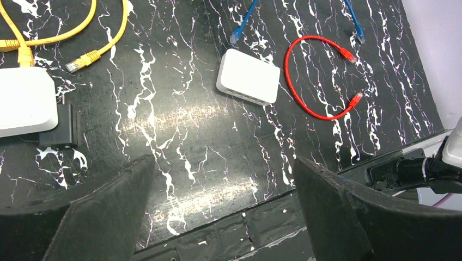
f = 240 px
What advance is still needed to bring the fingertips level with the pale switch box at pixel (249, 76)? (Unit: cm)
About 24 centimeters.
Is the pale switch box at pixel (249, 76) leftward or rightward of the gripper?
Right.
